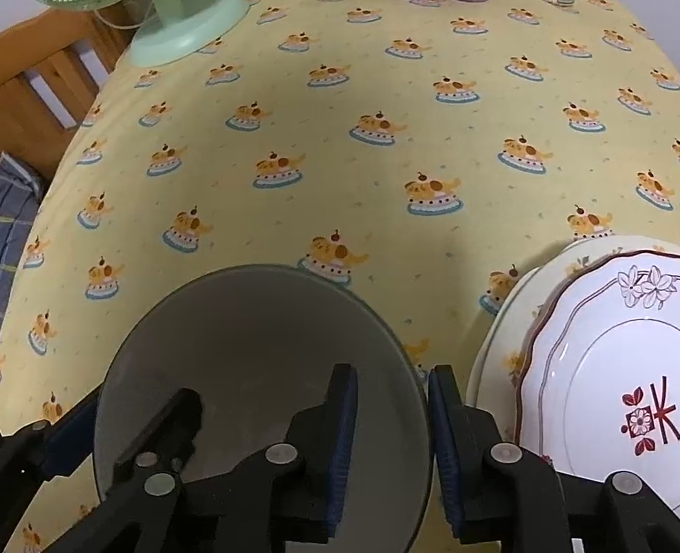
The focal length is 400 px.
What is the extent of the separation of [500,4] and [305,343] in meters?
0.460

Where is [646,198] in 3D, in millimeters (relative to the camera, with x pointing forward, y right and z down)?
(236, 232, -61)

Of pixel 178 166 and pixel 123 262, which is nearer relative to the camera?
pixel 123 262

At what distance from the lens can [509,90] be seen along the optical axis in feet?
0.978

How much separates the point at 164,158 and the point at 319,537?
1.098 ft

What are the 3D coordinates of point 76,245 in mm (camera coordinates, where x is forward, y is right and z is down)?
(298, -236, -27)

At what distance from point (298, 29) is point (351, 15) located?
0.062 meters

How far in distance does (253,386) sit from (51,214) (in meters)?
0.332

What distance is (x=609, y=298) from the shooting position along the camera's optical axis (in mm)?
171

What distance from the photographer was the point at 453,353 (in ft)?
0.709

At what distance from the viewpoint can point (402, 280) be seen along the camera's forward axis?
240mm

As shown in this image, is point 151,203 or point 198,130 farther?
point 198,130

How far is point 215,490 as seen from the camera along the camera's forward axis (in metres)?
0.074

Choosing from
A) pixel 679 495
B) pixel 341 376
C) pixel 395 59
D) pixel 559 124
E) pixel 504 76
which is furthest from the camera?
pixel 395 59

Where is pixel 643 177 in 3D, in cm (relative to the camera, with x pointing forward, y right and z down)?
(24.3, 23.9, -8.1)

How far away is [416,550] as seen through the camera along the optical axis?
6.83 inches

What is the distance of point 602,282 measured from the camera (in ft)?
0.558

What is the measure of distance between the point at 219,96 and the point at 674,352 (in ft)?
1.374

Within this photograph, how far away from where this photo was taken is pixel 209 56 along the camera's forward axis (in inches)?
15.08

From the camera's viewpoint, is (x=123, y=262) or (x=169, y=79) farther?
(x=169, y=79)

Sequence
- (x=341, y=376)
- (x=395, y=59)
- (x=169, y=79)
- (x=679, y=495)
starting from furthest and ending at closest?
(x=169, y=79) → (x=395, y=59) → (x=679, y=495) → (x=341, y=376)

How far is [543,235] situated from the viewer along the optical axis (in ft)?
0.778

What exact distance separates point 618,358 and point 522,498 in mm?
161
